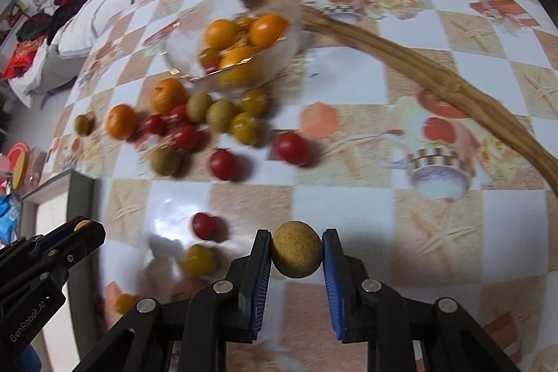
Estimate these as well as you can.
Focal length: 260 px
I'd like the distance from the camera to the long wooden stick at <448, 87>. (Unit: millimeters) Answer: 162 mm
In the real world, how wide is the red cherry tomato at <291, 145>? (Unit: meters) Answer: 0.019 m
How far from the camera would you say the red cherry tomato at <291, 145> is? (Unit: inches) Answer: 6.5 in
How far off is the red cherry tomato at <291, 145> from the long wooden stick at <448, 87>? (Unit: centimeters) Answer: 12.8 cm
